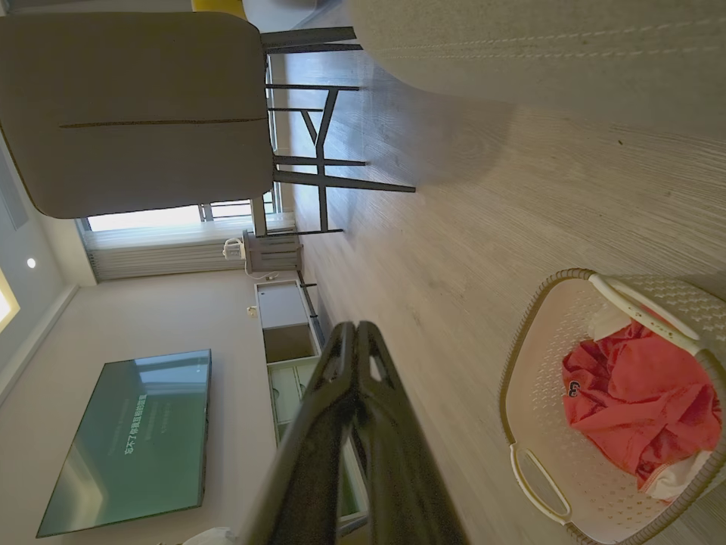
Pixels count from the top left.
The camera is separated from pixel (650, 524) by 340 mm.
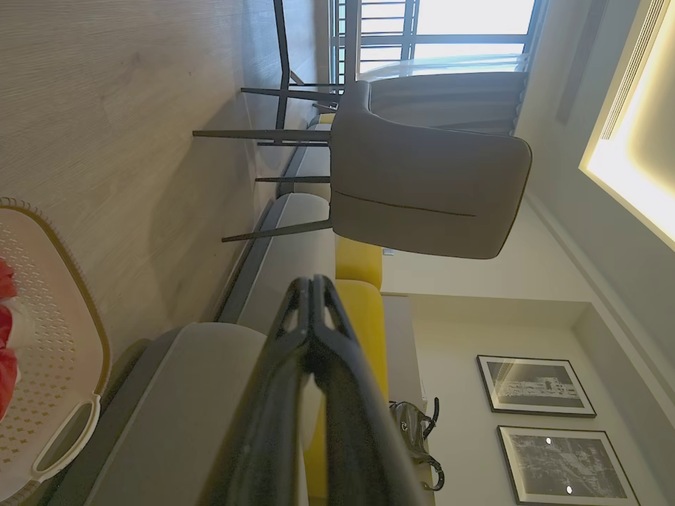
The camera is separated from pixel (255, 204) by 1582 mm.
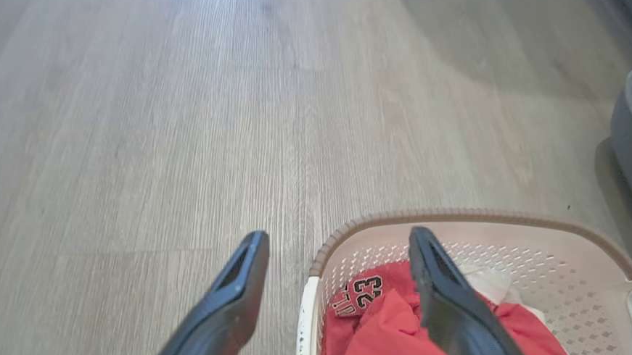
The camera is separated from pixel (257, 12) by 677 mm.
